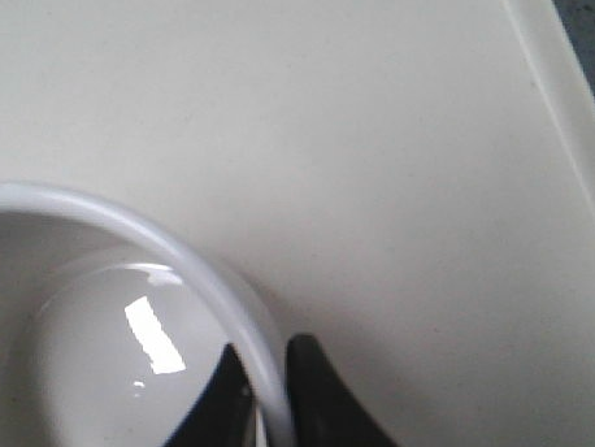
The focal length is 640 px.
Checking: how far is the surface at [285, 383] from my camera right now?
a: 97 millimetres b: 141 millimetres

a

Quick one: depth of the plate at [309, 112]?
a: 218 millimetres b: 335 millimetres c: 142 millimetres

a

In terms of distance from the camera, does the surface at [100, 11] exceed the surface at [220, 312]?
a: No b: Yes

b

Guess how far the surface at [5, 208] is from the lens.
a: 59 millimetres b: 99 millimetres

b

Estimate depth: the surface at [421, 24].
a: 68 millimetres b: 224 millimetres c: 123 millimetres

b

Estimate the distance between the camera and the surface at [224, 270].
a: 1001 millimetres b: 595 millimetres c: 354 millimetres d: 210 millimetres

d

